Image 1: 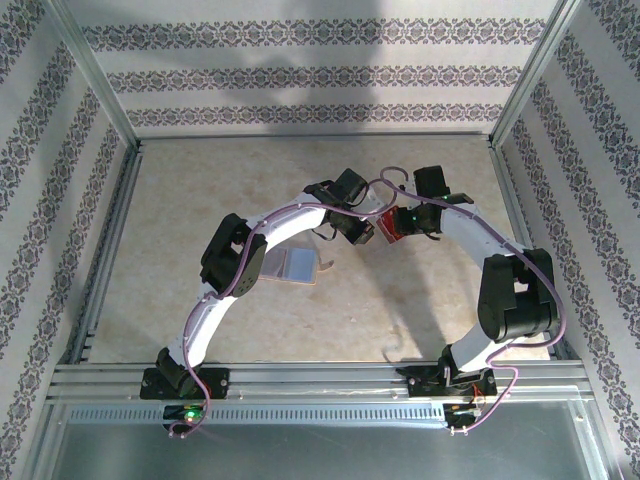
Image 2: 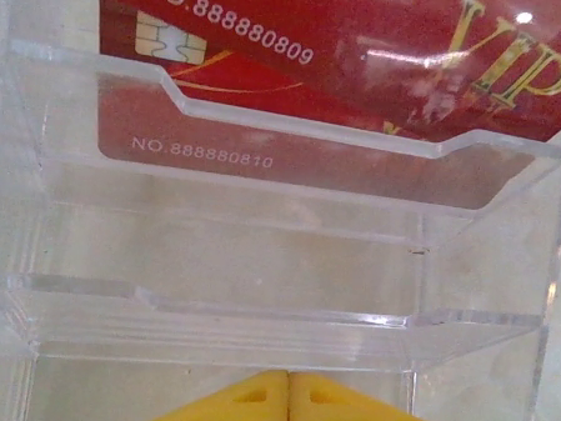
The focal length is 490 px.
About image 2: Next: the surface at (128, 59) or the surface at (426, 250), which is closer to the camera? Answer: That would be the surface at (128, 59).
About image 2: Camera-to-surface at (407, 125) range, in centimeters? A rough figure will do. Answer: Looks like 9 cm.
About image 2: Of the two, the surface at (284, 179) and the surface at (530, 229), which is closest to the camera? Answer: The surface at (284, 179) is closer to the camera.
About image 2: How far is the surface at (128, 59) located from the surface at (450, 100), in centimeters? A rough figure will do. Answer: I'd say 5 cm.
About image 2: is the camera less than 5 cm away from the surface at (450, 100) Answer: no
